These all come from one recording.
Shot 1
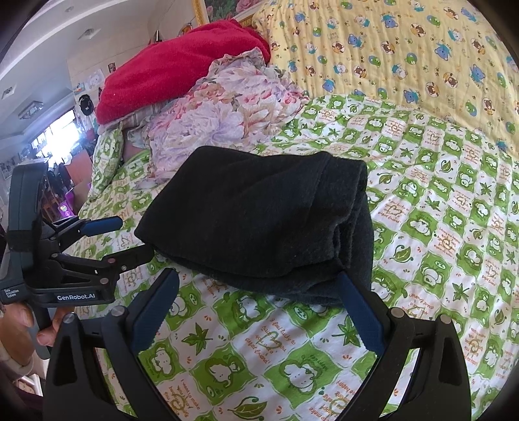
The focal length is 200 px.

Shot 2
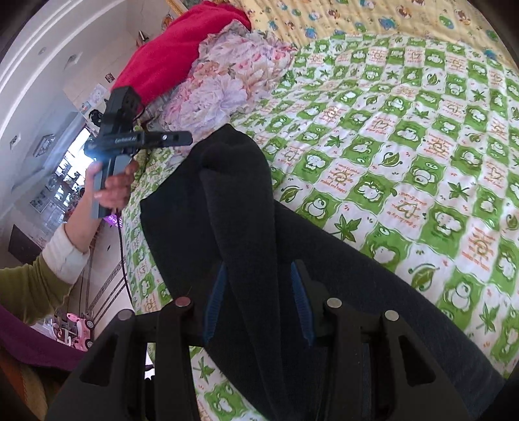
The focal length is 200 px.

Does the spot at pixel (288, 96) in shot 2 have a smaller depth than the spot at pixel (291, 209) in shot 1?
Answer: No.
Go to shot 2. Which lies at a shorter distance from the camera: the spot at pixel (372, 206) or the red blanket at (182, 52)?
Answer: The spot at pixel (372, 206).
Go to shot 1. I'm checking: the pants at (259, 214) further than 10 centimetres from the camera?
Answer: Yes.
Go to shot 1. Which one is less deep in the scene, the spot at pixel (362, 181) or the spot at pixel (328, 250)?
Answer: The spot at pixel (328, 250).
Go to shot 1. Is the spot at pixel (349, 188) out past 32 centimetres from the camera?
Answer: No.
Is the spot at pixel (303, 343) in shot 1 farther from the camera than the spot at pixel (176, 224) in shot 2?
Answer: No.
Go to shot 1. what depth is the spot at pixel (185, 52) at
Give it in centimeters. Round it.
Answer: About 37 centimetres.
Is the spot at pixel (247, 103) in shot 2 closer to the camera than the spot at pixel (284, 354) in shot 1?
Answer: No.
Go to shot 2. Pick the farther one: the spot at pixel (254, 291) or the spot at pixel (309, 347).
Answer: The spot at pixel (254, 291).
